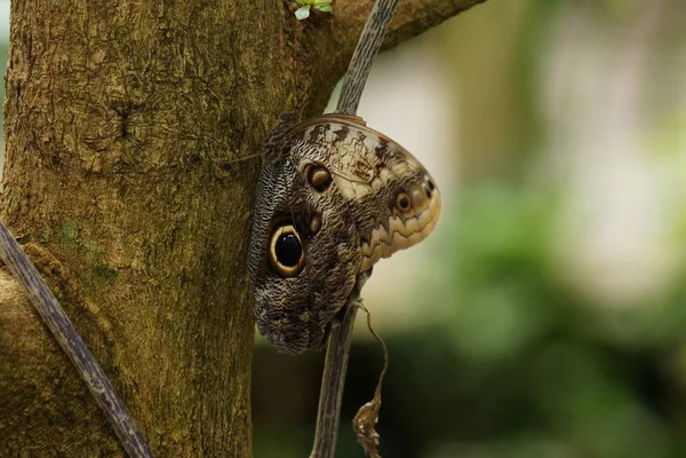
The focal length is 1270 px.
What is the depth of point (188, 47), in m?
0.42
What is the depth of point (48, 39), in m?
0.42
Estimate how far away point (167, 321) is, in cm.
42.9
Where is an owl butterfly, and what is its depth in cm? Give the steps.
Pixel: (328, 221)
Edges: (269, 340), (374, 132)
Size in the image = sqrt((374 - 269)**2 + (340 - 132)**2) = 233 px
Physical size ~ 8.3 cm
Depth = focal length * physical size / size in the image = 1270 * 8.3 / 233 = 45.2 cm
